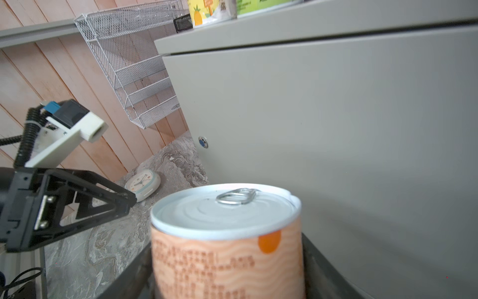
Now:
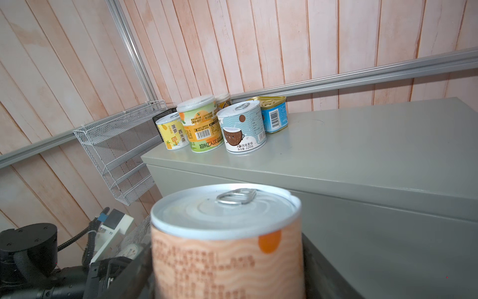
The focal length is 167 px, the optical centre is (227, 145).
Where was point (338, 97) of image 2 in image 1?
out of view
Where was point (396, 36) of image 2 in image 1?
out of view
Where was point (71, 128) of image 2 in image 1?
[72, 16]
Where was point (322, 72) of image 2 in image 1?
out of view
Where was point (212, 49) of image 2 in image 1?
out of view
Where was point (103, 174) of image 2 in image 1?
[116, 88]
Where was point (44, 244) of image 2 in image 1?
moved
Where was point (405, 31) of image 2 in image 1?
out of view
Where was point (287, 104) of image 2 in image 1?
out of view
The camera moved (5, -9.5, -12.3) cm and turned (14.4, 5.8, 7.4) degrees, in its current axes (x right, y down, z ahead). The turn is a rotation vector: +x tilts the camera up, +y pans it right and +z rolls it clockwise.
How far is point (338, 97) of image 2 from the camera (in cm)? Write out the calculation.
In image 1: out of view, so can't triangulate
Depth ~ 46.2 cm
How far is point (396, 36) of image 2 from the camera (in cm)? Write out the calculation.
In image 1: out of view, so can't triangulate
Depth ~ 36.2 cm
